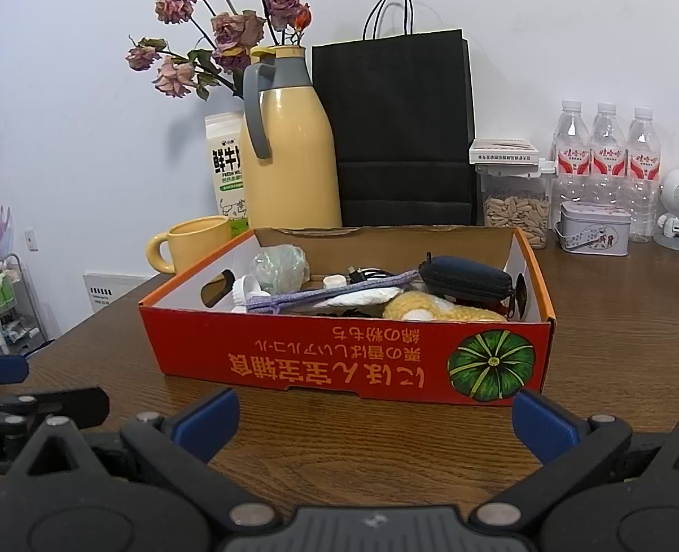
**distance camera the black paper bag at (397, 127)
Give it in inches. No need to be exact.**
roughly 24 in

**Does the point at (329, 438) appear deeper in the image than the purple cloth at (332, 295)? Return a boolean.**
false

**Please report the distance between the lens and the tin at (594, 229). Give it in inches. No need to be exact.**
roughly 20 in

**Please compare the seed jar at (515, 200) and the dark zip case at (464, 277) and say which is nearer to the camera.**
the dark zip case

